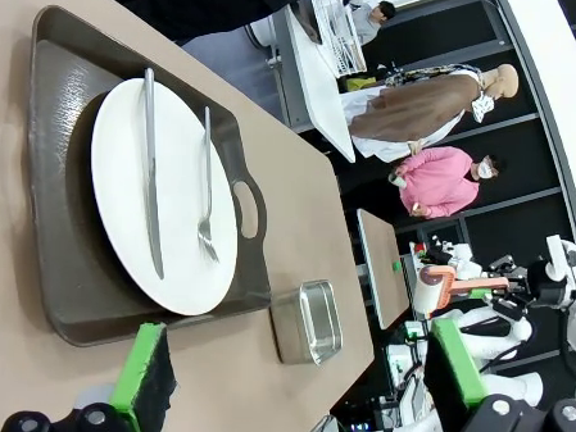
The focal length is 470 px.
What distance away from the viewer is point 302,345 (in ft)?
2.152

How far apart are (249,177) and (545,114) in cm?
425.6

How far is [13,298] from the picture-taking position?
285mm

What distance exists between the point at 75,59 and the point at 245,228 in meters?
0.357

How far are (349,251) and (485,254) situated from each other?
11.987 ft

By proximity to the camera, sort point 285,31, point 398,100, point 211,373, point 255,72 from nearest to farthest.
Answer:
1. point 211,373
2. point 285,31
3. point 398,100
4. point 255,72

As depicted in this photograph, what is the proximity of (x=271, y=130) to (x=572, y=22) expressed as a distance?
4.373 meters

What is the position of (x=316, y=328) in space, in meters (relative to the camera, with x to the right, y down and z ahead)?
(0.050, 0.202, 0.817)

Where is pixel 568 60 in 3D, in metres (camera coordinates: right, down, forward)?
(2.720, -1.487, 3.769)

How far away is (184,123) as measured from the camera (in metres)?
0.539

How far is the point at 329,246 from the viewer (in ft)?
3.570

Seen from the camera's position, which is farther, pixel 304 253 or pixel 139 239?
pixel 304 253

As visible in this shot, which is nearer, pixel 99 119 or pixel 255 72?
pixel 99 119

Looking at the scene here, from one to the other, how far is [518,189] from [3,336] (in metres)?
4.705

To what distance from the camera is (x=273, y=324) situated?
26.70 inches

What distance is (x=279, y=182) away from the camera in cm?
86.2

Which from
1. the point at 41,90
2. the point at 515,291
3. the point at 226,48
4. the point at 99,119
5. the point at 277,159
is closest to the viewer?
the point at 41,90

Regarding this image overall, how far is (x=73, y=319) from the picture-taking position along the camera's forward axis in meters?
0.332

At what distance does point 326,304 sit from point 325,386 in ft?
0.531

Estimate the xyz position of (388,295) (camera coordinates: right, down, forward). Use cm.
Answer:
(52.5, 42.0, 239.4)

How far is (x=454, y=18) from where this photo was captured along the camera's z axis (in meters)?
4.199

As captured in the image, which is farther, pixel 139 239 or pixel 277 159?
pixel 277 159

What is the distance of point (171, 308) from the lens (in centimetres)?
42.2
